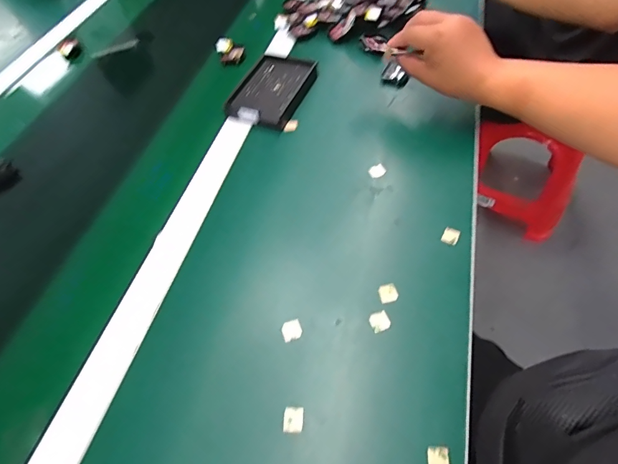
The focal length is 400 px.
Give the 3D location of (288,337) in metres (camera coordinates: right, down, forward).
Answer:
(-0.020, 0.099, 0.374)

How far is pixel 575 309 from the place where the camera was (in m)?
1.289

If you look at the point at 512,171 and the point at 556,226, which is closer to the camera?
the point at 556,226

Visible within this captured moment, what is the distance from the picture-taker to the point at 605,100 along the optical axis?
0.383m

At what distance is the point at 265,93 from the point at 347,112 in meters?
0.123

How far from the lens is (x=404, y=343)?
506 millimetres

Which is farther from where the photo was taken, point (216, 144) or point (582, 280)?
point (582, 280)

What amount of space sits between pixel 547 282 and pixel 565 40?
76.9 cm

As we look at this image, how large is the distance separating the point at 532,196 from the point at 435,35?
3.923 feet

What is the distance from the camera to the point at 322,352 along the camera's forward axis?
0.498 m

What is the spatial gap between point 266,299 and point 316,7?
0.531 meters

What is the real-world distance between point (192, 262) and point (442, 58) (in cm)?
38.2

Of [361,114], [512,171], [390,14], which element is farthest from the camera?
[512,171]

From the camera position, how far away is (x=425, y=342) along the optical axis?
1.653 feet

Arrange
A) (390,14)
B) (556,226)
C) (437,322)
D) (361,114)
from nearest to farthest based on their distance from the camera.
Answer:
(437,322)
(361,114)
(390,14)
(556,226)

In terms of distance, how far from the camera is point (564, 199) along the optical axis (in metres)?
1.213

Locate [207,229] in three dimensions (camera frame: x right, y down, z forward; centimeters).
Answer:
(-12.7, -0.4, 49.8)

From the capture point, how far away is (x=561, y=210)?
1.230 meters

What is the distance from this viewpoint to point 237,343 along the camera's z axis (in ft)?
1.501

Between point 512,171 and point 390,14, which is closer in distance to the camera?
point 390,14

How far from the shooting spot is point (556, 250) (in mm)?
1278

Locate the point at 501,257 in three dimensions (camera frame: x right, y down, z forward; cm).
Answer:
(63.0, 8.2, 130.1)

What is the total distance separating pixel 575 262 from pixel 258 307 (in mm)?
1202
